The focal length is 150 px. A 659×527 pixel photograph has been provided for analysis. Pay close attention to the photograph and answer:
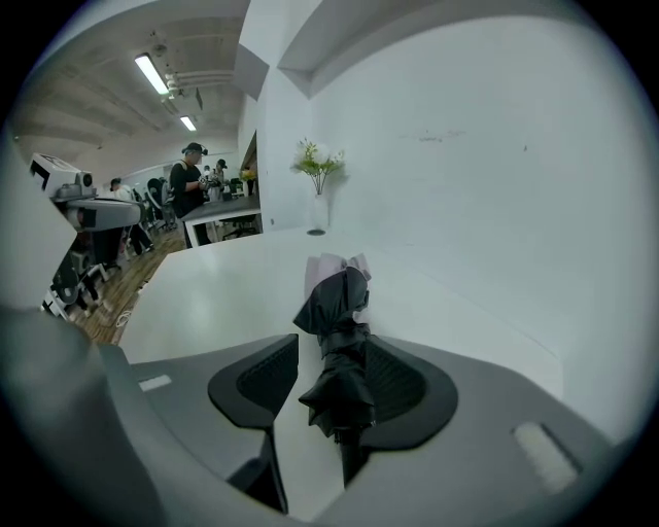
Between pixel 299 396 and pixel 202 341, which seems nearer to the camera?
pixel 299 396

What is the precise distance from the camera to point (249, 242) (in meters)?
0.47

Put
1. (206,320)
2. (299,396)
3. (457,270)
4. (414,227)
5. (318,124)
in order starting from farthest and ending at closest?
(318,124) > (414,227) > (457,270) > (206,320) > (299,396)

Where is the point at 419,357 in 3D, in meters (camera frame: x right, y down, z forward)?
(0.048, 0.052, 0.068)

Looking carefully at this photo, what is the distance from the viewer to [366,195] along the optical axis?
1.379 feet

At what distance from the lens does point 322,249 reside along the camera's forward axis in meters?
0.43

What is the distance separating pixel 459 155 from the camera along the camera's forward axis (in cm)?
19.4

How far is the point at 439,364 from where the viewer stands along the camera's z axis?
0.06 meters

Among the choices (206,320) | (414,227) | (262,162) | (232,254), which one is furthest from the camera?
(262,162)

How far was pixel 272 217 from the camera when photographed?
70.8 centimetres

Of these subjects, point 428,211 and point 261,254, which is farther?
point 261,254

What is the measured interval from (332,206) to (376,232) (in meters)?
0.24

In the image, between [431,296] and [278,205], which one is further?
[278,205]

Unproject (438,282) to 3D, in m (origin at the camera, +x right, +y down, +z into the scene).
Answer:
(0.234, 0.048, 0.293)

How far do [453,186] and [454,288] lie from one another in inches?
7.78

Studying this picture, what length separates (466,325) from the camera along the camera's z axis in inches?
7.79

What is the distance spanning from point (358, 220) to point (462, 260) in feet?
1.01

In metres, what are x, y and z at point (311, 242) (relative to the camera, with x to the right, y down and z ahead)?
(-0.055, -0.056, 0.477)

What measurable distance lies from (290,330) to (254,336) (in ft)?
0.17

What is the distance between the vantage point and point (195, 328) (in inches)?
7.07

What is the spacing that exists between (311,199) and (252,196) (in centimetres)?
171.6

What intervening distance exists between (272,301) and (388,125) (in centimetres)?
46.1

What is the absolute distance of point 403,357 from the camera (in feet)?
0.23
